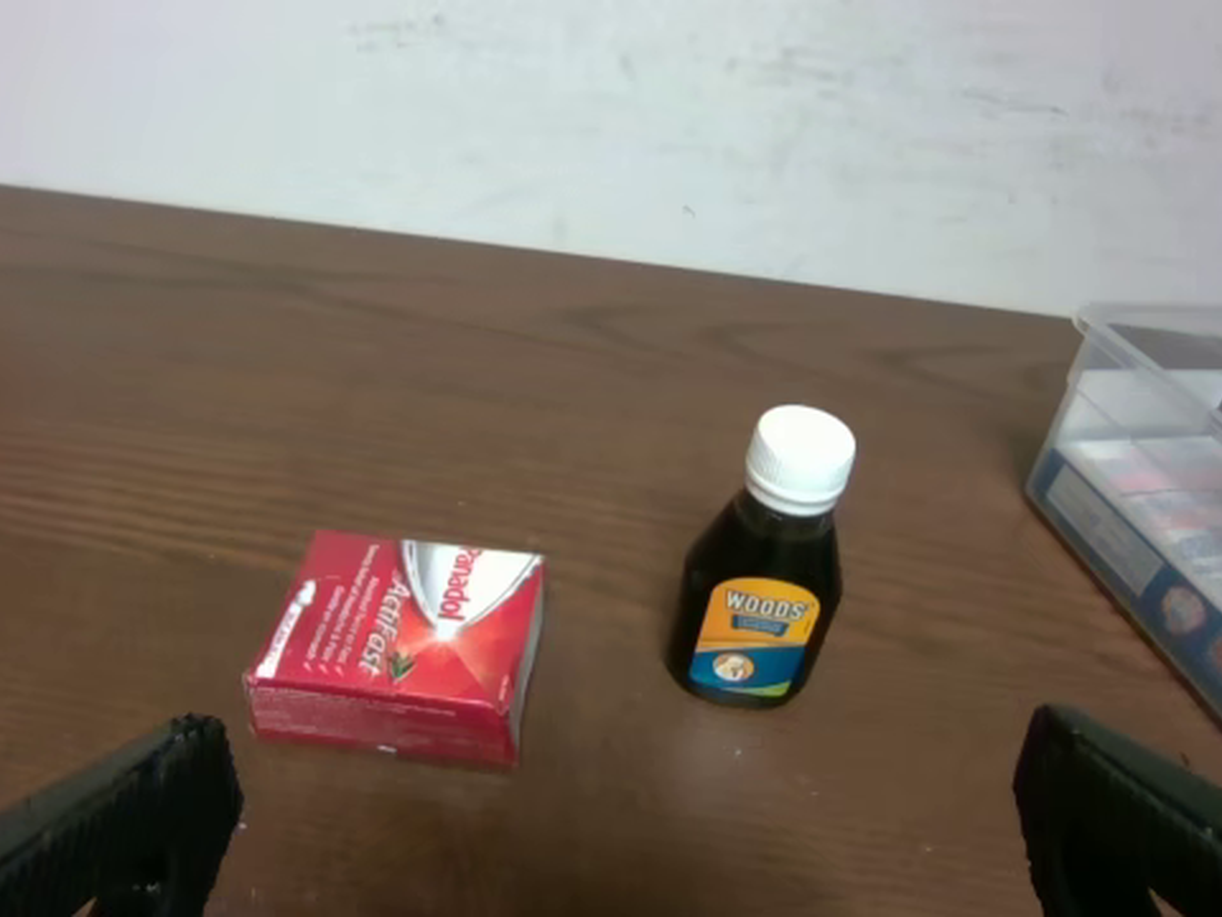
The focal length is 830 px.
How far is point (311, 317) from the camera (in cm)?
49.7
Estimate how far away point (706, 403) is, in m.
0.464
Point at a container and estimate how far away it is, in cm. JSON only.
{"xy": [1220, 485], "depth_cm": 32.4}
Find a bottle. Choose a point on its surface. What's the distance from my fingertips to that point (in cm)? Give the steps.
Where the fingertips would meet: pixel (598, 754), depth ≈ 9.5 cm
Bottle: pixel (762, 587), depth ≈ 26.3 cm
Forward = object depth − fingertip depth = 26.3 − 9.5 = 16.8 cm
Right of the fingertips ≈ 5.0 cm
Down from the fingertips ≈ 0.6 cm
Total distance = √(forward² + right² + down²) = √(16.8² + 5.0² + 0.6²) = 17.5 cm
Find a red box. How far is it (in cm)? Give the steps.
Position in the image: (393, 663)
Opposite edges: (276, 631), (531, 661)
Size in the image = √((531 − 276)² + (661 − 631)²) = 257 px
Actual size ≈ 8.3 cm
Depth = focal length × actual size ÷ size in the image = 830 × 8.3 ÷ 257 = 26.8 cm
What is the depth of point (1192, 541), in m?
0.332
